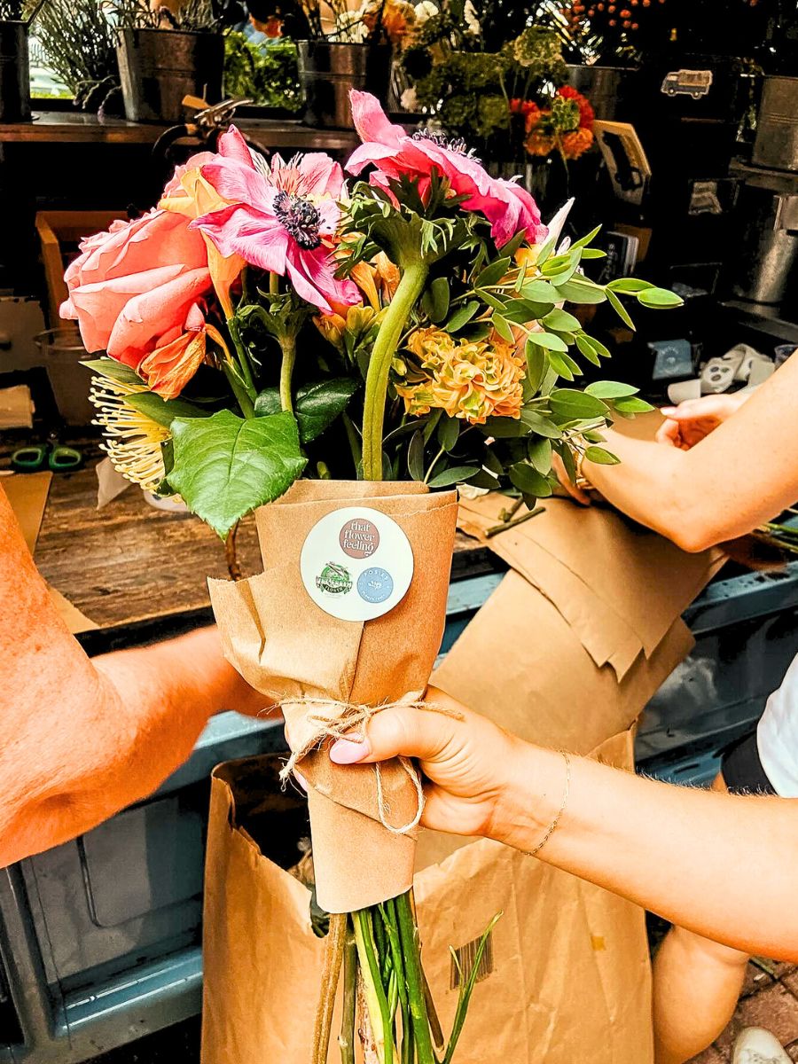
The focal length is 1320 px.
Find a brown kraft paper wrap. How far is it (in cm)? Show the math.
Position in the image: (342, 672)
Opposite edges: (333, 481), (355, 909)
Apparent size = √((355 - 333)² + (909 - 481)²) = 429 px
Actual size ≈ 25.0 cm
Distance from the camera = focal length × actual size / apparent size = 1320 × 25.0 / 429 = 76.9 cm
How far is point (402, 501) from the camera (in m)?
0.75
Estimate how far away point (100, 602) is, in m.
1.09
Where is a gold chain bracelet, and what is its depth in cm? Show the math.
Position in the image: (559, 809)
Opposite edges: (535, 856), (569, 755)
Apparent size = √((569 - 535)² + (856 - 755)²) = 107 px
Actual size ≈ 6.8 cm
Distance from the camera = focal length × actual size / apparent size = 1320 × 6.8 / 107 = 83.9 cm
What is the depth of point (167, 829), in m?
1.14
